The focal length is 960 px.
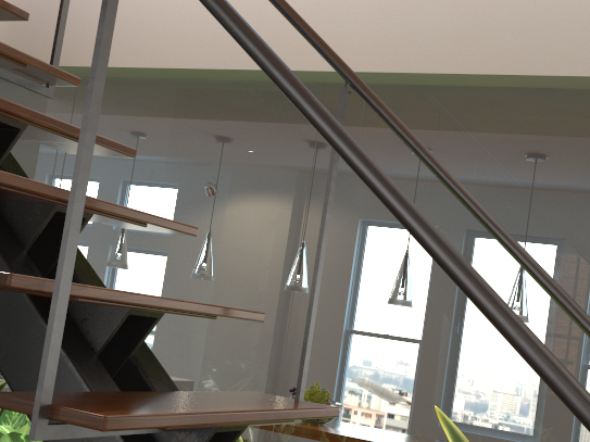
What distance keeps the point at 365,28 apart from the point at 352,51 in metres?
0.09

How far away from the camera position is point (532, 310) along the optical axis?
10.6 feet

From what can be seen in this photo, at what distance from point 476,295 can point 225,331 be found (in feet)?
9.07

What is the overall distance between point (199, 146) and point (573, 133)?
1.48 meters

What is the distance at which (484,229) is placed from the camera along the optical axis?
3352 mm

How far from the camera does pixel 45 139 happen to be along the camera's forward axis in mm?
2117

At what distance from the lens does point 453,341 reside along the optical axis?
131 inches

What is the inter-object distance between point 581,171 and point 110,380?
6.87 feet

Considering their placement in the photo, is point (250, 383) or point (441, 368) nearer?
point (441, 368)

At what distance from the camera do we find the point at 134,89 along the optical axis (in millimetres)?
4114

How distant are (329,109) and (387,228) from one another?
531 mm

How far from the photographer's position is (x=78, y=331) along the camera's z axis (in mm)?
1686

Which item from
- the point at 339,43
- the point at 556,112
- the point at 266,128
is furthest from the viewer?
the point at 266,128

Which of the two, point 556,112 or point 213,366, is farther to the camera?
point 213,366

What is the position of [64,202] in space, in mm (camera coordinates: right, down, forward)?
(-419, -33, 1762)

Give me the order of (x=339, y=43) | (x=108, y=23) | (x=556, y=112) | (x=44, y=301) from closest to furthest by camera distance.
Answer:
(x=108, y=23), (x=44, y=301), (x=556, y=112), (x=339, y=43)

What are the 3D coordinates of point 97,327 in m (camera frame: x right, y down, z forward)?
(-0.34, 0.19, 1.68)

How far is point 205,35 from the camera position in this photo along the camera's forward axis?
3815 millimetres

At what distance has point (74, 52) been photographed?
161 inches

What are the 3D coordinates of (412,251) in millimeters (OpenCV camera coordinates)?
(422, 110, 3453)

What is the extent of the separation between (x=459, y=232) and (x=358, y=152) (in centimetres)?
233

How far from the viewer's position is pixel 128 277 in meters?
3.97
